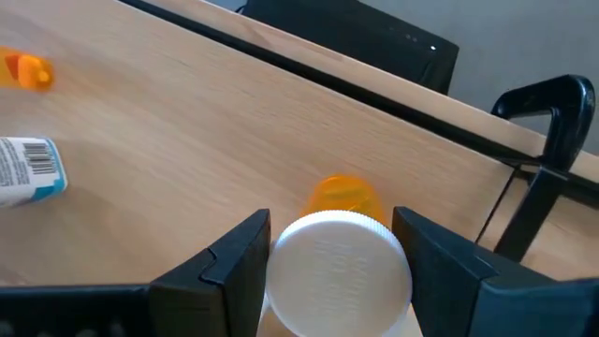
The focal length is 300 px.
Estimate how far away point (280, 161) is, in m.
0.170
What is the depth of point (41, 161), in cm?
17.3
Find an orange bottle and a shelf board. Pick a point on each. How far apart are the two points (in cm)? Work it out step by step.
Orange bottle: at (345, 198), depth ≈ 15.5 cm
Shelf board: at (187, 140), depth ≈ 17.9 cm
Gap in the image plane ≈ 9.6 cm
Depth gap = 17.9 − 15.5 = 2.4 cm
Total distance = √(gap in the image plane² + depth gap²) = √(9.6² + 2.4²) = 9.9 cm
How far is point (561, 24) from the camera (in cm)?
96.6
